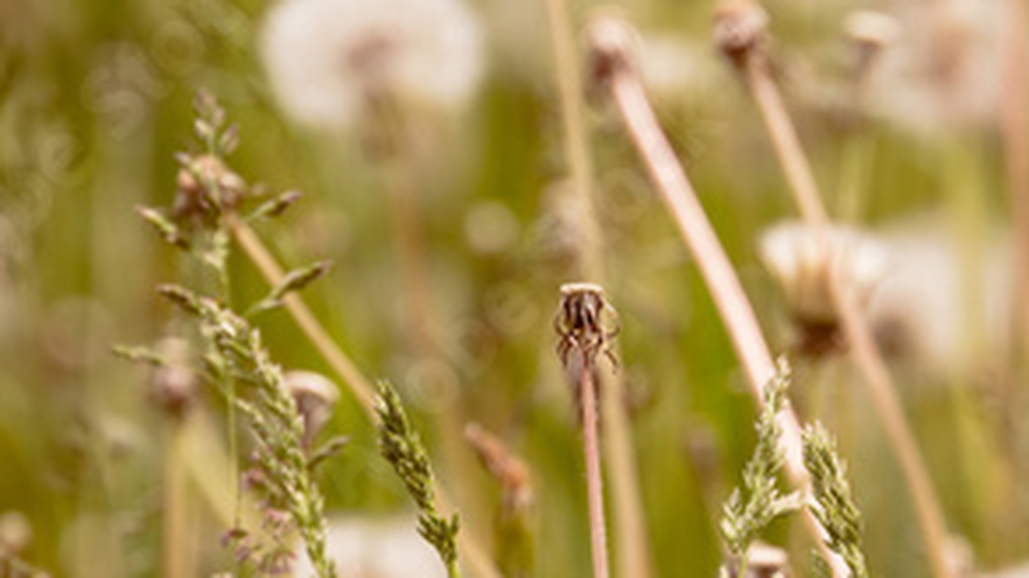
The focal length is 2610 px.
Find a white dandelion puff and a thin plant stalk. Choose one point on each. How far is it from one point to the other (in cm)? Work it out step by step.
White dandelion puff: pixel (372, 43), depth ≈ 61.7 cm
Thin plant stalk: pixel (897, 439), depth ≈ 48.6 cm
Difference across the image ≈ 13.8 cm
Depth difference = 61.7 - 48.6 = 13.1 cm
Straight-line distance = √(difference across the image² + depth difference²) = √(13.8² + 13.1²) = 19.0 cm
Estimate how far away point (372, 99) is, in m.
0.609
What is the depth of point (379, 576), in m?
0.562
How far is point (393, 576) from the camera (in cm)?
56.4
